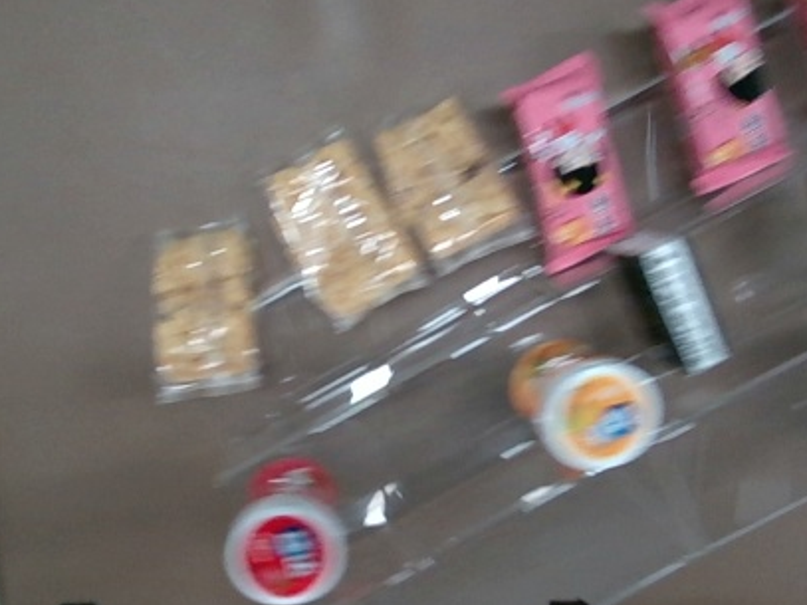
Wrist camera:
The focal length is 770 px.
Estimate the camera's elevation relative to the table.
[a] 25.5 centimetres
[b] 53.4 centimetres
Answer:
[b]
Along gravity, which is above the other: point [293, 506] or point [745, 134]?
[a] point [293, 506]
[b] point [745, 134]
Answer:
[a]
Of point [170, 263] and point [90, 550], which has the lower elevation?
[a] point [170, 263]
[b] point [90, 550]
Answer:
[b]
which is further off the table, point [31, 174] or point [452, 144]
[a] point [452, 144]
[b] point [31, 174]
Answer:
[a]
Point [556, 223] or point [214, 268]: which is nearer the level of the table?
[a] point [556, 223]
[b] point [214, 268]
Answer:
[b]
